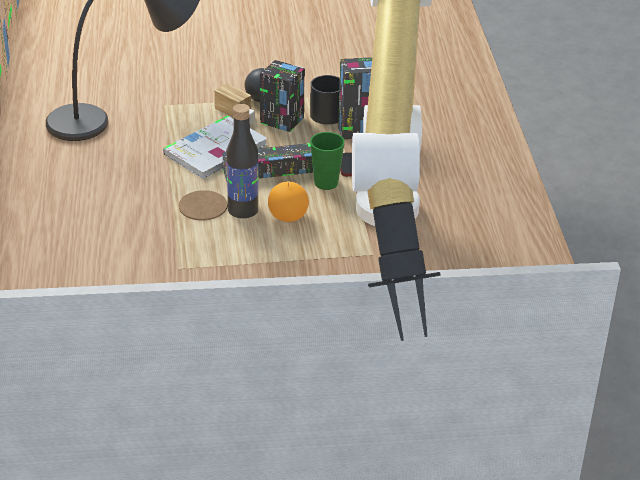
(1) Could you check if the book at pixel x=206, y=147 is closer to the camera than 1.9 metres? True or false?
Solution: false
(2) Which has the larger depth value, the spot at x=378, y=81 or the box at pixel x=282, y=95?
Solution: the box at pixel x=282, y=95
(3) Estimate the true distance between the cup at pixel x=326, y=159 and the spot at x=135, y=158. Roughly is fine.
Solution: 0.4 metres
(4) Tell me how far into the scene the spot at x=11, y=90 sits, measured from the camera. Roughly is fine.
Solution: 3.0 metres
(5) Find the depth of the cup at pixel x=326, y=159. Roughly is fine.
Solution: 2.6 metres
